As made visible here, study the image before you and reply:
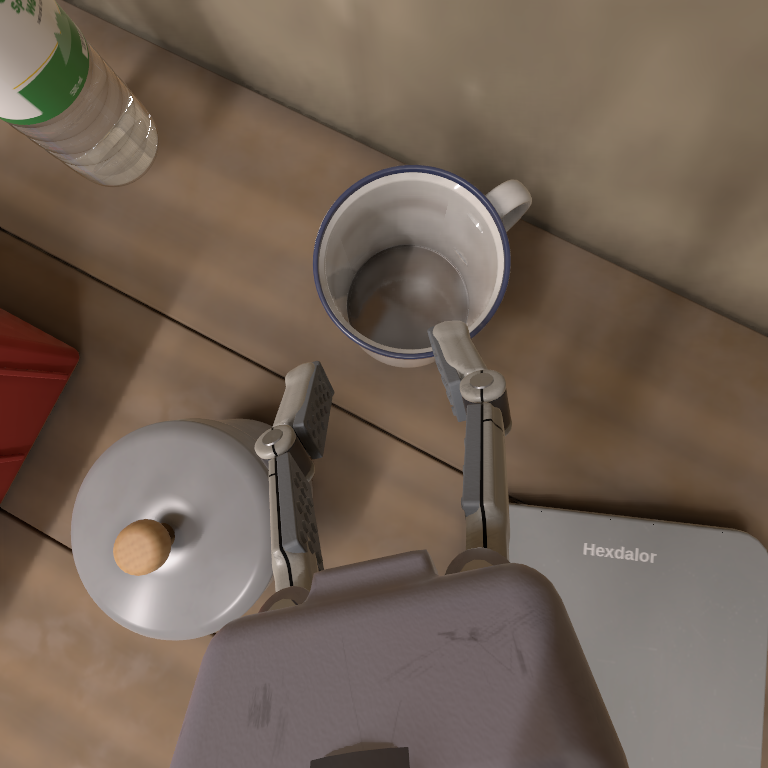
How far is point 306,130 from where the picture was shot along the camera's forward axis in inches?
10.23

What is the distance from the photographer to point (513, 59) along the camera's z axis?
15.9 centimetres

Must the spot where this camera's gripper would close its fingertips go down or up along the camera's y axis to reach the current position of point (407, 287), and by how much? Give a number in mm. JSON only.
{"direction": "up", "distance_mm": 62}

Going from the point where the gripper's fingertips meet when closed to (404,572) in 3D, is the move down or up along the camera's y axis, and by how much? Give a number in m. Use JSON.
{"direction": "down", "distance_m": 0.030}

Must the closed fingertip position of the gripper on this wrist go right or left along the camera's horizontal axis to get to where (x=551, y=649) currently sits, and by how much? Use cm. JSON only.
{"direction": "right", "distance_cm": 2.1}

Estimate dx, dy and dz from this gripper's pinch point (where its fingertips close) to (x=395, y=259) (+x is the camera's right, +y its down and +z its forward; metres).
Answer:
(0.009, -0.081, 0.120)

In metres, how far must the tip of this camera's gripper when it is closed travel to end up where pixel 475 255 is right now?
0.116

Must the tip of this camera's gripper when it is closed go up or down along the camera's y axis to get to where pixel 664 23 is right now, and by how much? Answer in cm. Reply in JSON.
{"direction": "up", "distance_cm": 11.6}

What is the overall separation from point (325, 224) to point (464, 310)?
4.31 inches

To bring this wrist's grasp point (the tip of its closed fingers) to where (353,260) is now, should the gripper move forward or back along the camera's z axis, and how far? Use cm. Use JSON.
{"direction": "forward", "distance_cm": 10.1}

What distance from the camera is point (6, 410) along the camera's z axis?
225 millimetres

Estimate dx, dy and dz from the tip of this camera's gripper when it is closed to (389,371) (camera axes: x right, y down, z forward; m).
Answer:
(0.005, -0.008, 0.120)

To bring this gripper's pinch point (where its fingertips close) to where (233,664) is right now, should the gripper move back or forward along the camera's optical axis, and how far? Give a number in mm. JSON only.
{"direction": "back", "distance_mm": 76}

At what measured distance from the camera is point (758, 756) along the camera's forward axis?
21.1 cm

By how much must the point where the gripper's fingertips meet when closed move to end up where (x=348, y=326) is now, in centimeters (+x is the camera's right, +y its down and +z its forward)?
(-1.5, -2.6, 4.5)

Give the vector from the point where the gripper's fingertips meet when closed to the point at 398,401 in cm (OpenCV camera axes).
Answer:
(1.1, 1.1, 11.8)

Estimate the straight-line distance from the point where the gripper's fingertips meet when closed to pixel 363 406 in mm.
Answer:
121

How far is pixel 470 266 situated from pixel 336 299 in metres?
0.081

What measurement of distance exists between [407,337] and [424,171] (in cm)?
9.9

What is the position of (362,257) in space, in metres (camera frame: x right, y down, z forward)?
(-0.013, -0.079, 0.240)
